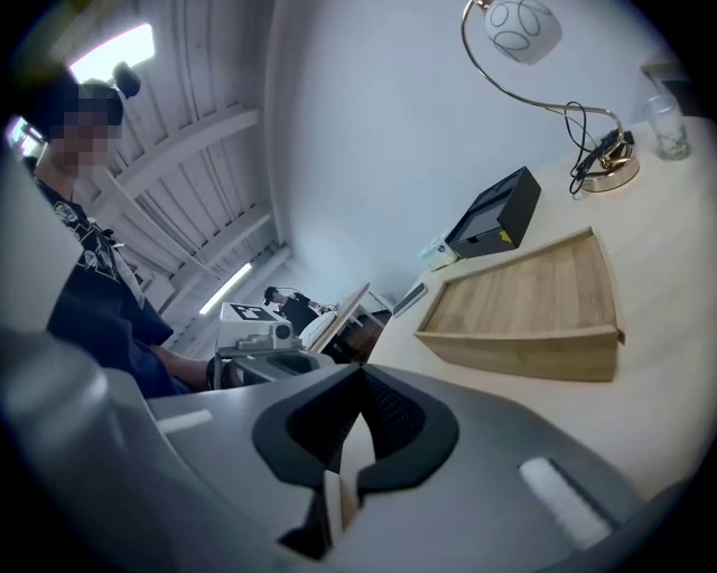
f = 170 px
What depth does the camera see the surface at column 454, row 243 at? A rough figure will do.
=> 44 centimetres.
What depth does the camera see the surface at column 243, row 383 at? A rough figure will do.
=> 13 centimetres.
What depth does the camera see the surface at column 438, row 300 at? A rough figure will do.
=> 28 centimetres.
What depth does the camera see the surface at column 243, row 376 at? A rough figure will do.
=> 13 centimetres.
